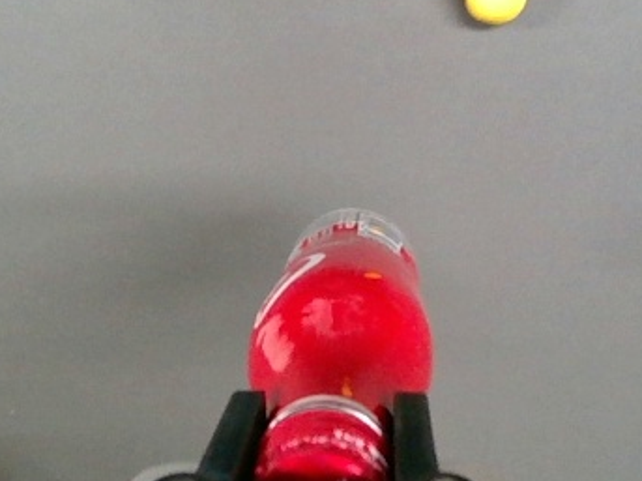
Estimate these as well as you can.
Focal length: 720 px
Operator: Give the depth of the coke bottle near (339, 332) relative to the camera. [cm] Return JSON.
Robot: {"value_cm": 17.1}
